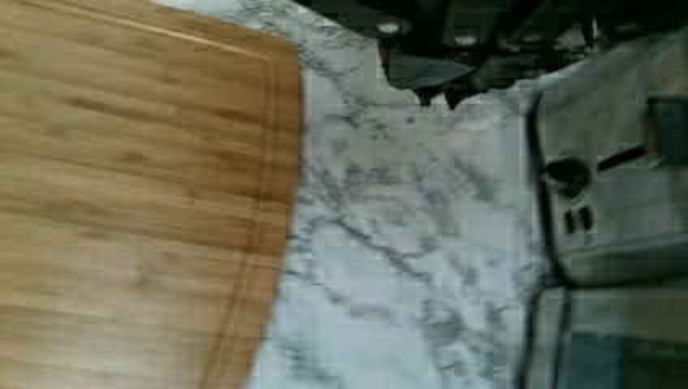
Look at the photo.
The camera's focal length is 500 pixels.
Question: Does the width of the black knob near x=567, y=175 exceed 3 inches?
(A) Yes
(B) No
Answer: B

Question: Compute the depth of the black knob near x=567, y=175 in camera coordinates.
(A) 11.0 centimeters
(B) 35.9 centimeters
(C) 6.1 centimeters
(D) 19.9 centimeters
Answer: B

